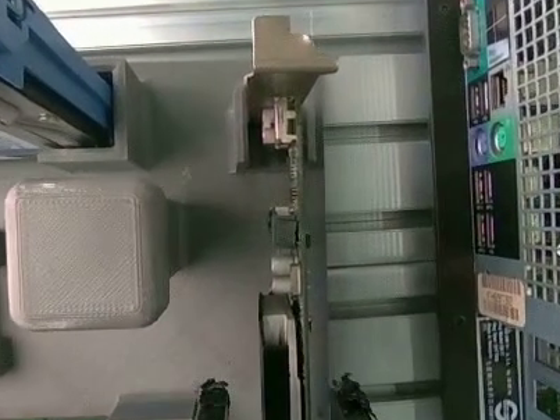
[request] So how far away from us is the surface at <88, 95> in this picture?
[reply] 175 millimetres or so.
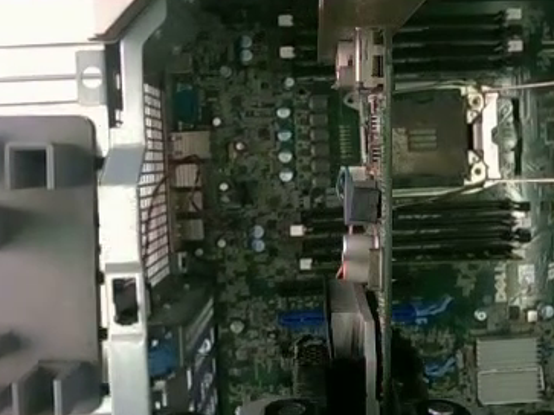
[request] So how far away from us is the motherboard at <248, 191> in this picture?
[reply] 399 millimetres or so.
